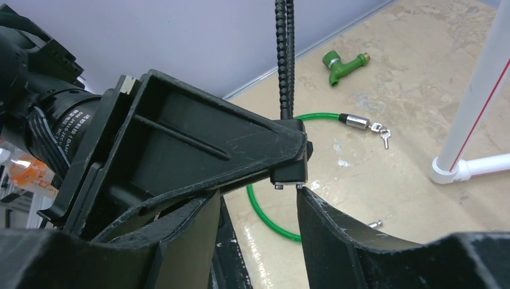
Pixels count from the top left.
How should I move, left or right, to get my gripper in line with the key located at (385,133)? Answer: right
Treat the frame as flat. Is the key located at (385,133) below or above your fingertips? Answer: above
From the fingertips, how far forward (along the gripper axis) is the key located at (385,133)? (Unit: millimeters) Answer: 278
